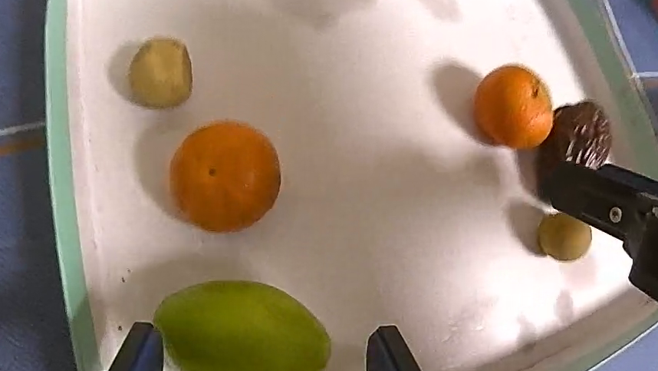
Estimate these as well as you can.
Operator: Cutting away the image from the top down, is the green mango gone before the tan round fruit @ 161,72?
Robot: no
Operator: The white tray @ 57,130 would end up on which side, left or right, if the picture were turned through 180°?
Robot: right
